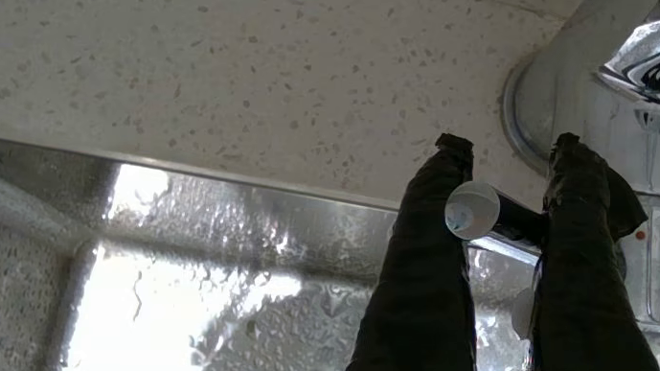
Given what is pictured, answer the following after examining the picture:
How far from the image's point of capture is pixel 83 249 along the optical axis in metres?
0.42

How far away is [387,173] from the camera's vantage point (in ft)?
0.74

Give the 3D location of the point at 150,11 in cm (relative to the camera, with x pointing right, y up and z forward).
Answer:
(-6.2, 6.1, 23.9)

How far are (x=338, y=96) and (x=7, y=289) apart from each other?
0.23 meters

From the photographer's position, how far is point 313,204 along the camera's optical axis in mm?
243

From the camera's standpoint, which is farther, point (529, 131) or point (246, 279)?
point (246, 279)

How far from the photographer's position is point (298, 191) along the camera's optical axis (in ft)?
0.75

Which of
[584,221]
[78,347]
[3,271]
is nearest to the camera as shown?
[584,221]

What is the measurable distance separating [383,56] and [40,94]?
11.9 cm

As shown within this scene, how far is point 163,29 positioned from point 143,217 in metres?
0.13

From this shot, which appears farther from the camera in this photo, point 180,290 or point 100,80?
point 180,290

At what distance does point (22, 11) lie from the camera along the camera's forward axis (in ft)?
0.79

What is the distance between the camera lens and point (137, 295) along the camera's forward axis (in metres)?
0.42

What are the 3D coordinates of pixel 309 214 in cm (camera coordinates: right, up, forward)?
(-0.7, -1.2, 25.9)

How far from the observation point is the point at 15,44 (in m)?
0.24

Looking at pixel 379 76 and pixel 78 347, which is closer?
pixel 379 76

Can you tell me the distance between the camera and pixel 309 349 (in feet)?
1.35

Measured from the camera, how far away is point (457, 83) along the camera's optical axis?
0.764ft

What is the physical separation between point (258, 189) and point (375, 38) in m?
0.07

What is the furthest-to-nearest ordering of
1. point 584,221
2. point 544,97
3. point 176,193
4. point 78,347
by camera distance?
point 78,347
point 176,193
point 544,97
point 584,221

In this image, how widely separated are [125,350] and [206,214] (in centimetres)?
16.2

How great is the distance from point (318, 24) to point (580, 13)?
0.10 meters

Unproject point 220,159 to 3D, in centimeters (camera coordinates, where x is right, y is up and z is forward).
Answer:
(-3.7, 0.9, 23.0)
